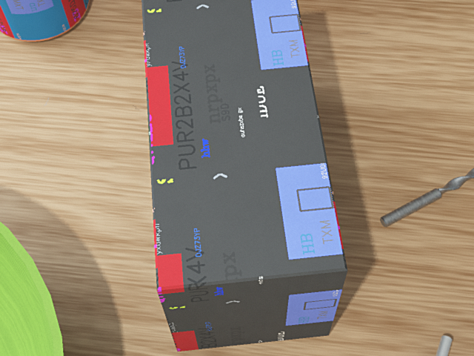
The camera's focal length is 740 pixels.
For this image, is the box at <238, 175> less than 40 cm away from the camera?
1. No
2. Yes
2

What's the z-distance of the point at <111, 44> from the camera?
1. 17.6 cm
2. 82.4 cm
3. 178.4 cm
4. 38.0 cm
4

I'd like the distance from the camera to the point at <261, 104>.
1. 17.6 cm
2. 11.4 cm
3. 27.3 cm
3

